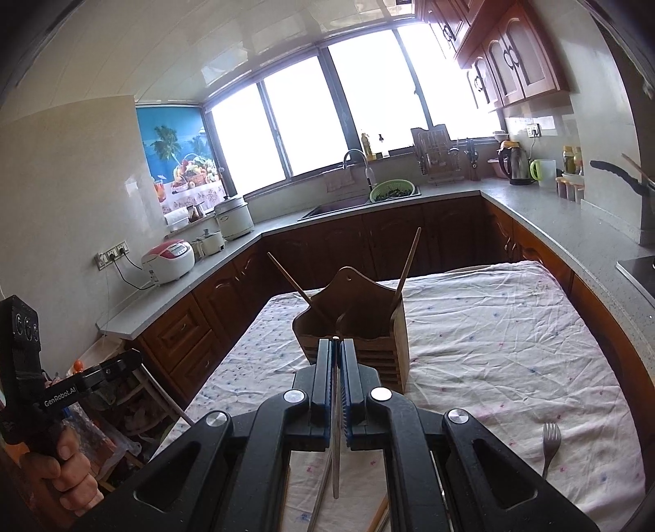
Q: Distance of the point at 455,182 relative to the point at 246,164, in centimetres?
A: Roughly 195.5 centimetres.
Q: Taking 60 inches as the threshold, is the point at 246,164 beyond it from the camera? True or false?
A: true
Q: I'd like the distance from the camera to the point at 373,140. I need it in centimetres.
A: Around 172.3 centimetres.
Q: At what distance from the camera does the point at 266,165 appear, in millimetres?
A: Roughly 2217 millimetres from the viewpoint.
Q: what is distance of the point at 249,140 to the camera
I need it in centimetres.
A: Somewhere near 212.7 centimetres.
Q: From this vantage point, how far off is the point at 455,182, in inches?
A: Around 58.2 inches.
